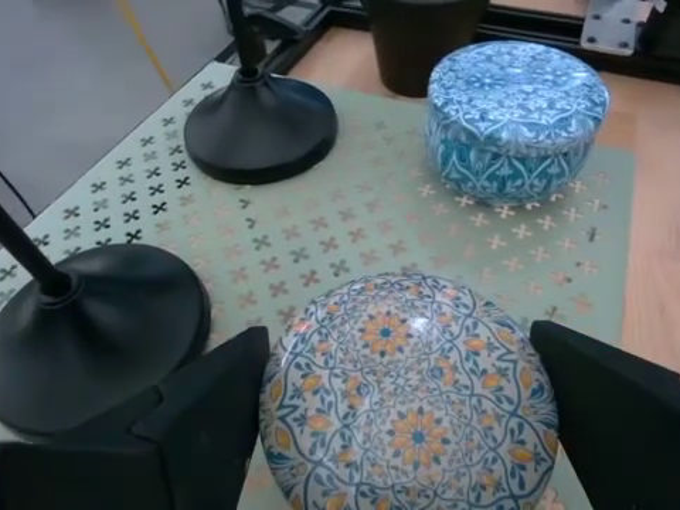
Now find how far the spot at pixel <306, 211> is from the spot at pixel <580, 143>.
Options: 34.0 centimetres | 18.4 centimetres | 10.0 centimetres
10.0 centimetres

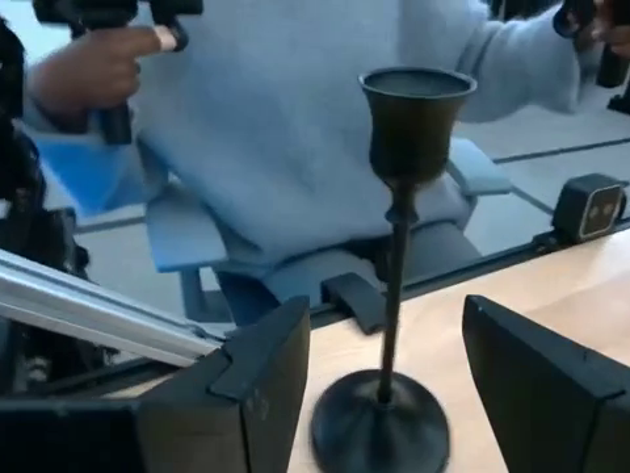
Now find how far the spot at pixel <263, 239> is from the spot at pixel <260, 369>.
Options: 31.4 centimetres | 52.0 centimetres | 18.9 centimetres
52.0 centimetres

